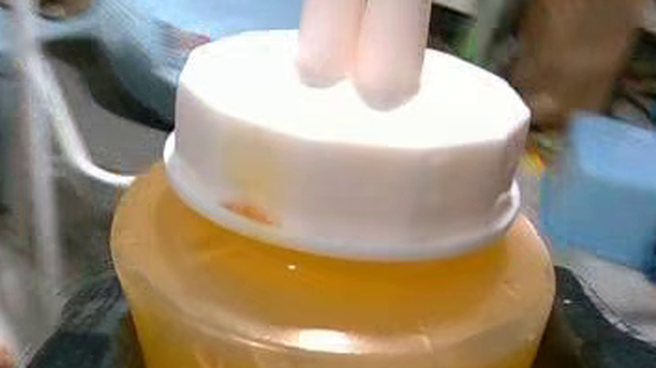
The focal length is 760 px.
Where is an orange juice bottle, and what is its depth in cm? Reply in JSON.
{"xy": [337, 279], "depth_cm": 6.7}
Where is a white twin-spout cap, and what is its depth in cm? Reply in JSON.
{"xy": [329, 136], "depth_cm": 6.2}
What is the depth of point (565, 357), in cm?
7.5
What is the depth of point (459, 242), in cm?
6.8
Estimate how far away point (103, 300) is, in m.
0.077
